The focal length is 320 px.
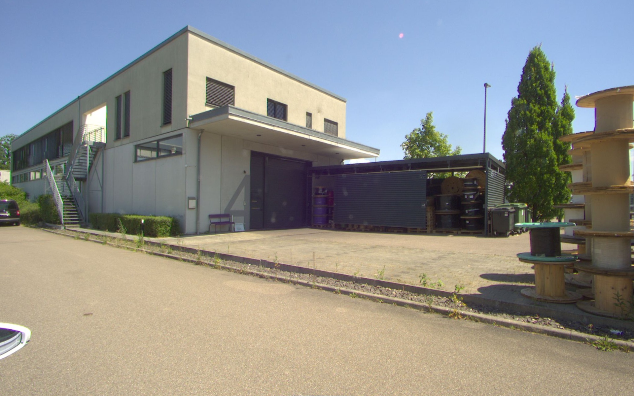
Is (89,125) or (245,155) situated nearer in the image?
(245,155)

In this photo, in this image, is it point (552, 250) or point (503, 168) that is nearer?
point (552, 250)

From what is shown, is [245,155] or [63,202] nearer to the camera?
[245,155]

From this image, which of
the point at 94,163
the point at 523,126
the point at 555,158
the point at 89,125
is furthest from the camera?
the point at 89,125

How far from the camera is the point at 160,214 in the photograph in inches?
645

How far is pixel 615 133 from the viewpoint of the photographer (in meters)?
4.07

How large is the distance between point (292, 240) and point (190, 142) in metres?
6.51

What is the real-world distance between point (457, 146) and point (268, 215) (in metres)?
14.9

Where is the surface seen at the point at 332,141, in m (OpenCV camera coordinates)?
(0.82, -3.39, 18.10)

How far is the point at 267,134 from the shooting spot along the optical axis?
15.8m

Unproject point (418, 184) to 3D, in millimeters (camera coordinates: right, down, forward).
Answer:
(5040, -918, 16143)

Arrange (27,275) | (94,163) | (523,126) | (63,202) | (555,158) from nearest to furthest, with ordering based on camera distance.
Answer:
(27,275), (555,158), (523,126), (63,202), (94,163)

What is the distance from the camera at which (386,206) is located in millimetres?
17233

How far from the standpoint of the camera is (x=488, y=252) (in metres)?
9.73

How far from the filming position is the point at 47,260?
9.22m

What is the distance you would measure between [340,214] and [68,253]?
12.8m

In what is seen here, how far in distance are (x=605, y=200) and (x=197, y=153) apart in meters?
14.5

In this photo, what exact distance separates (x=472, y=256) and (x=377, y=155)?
13.8 metres

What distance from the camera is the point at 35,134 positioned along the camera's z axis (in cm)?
3565

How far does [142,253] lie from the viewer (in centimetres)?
1077

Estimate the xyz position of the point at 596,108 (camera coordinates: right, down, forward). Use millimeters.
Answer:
(4049, -1340, 4706)

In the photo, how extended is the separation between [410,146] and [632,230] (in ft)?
71.6

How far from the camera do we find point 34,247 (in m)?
12.1
